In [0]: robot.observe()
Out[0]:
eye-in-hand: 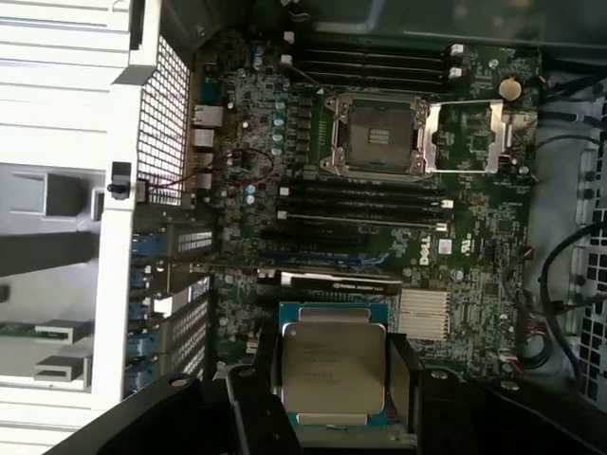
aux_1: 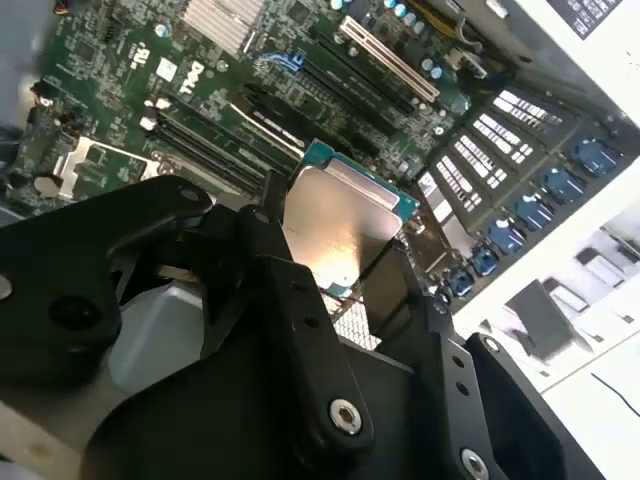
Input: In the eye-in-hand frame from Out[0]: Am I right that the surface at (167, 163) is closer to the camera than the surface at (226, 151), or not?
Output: Yes.
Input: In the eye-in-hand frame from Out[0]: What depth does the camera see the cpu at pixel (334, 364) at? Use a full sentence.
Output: From where the picture was taken, the cpu at pixel (334, 364) is about 155 millimetres away.
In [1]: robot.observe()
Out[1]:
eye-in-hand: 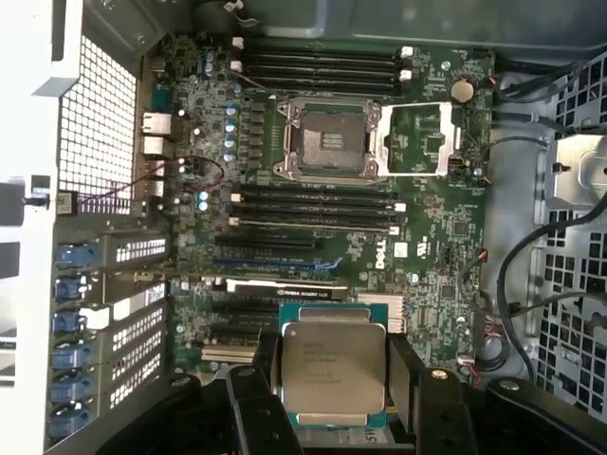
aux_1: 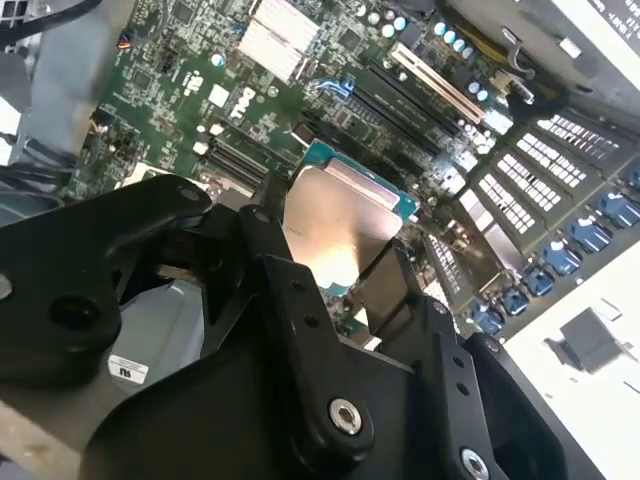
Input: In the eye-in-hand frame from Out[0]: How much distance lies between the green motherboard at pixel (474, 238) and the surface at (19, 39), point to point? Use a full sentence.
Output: In the real scene, the green motherboard at pixel (474, 238) and the surface at (19, 39) are separated by 479 millimetres, point to point.
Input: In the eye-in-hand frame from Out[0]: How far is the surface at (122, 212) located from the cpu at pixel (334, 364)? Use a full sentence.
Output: From the surface at (122, 212) to the cpu at pixel (334, 364) it is 130 millimetres.
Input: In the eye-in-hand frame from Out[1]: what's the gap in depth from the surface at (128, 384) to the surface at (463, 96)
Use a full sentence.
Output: The distance from the camera to the surface at (463, 96) exceeds that to the surface at (128, 384) by 58 millimetres.
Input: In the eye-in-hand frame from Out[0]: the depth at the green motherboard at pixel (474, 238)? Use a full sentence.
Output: From the lens, the green motherboard at pixel (474, 238) is about 343 millimetres away.
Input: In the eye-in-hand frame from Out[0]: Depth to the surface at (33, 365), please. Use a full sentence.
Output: The surface at (33, 365) has a depth from the camera of 367 millimetres.
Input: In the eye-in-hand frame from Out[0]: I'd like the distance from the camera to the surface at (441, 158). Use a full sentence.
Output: The distance from the camera to the surface at (441, 158) comes out to 341 millimetres.
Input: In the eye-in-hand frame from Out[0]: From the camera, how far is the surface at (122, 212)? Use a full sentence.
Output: Along the camera's viewing axis, the surface at (122, 212) is 193 millimetres out.
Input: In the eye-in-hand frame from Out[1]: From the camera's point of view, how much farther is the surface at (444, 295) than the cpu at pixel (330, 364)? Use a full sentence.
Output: Measured from the camera, the surface at (444, 295) sits behind the cpu at pixel (330, 364) by 189 millimetres.
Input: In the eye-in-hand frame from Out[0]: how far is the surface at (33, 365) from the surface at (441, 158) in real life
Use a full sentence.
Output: The distance of the surface at (441, 158) from the surface at (33, 365) is about 441 millimetres.
